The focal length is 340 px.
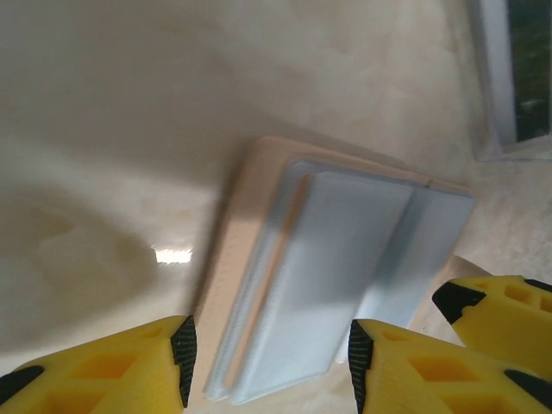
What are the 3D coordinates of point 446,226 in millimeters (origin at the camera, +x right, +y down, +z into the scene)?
(91, 8, 174)

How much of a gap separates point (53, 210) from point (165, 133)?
3.1 centimetres

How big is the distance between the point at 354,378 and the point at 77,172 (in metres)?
0.086

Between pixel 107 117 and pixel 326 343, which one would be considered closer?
pixel 107 117

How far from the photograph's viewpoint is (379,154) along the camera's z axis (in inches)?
5.18

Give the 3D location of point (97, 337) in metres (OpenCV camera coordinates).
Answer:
(-0.050, 0.037, 0.096)

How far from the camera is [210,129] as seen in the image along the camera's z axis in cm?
8.8

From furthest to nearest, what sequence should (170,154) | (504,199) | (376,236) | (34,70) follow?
(504,199) → (376,236) → (170,154) → (34,70)

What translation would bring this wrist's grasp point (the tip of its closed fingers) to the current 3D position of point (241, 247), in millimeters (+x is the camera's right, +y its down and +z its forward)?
(-10, -22, 15)

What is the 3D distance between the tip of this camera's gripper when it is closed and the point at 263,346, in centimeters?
3.4

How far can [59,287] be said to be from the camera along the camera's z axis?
0.276 ft

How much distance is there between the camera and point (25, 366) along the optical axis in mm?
63

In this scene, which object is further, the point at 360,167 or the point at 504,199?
the point at 504,199

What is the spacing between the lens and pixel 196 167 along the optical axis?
0.298 ft

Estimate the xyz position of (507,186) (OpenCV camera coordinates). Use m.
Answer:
(0.155, -0.015, 0.219)

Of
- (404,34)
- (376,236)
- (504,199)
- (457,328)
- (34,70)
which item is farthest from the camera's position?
(504,199)

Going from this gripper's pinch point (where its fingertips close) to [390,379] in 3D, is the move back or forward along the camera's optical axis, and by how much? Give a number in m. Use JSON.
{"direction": "back", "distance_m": 0.029}

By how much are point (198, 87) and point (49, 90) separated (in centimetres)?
3.1

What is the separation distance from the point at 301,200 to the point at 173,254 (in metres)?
0.042

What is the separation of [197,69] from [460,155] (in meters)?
0.141

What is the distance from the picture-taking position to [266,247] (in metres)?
0.110

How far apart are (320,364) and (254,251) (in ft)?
0.259

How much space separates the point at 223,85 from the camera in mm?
85

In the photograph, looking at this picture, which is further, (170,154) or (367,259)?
(367,259)

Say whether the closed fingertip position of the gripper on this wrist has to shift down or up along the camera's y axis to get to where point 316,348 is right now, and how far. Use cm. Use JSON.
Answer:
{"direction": "down", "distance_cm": 2.6}

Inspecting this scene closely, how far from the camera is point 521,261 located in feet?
1.047

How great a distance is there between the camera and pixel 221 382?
0.419 feet
